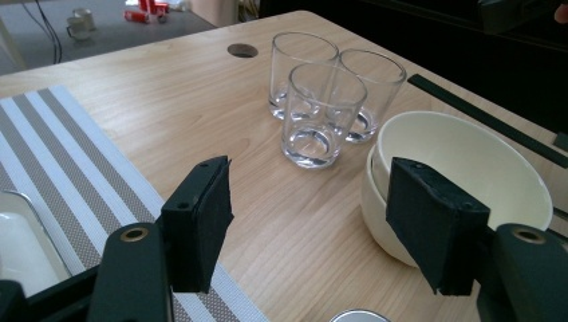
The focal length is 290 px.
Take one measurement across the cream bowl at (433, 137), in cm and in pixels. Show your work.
Actual size ≈ 12.2 cm
Edge pixels: (376, 146), (548, 192)
Size in the image = √((548 − 376)² + (192 − 146)²) = 178 px
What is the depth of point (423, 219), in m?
0.080
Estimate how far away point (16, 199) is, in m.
0.214
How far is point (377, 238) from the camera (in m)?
0.233
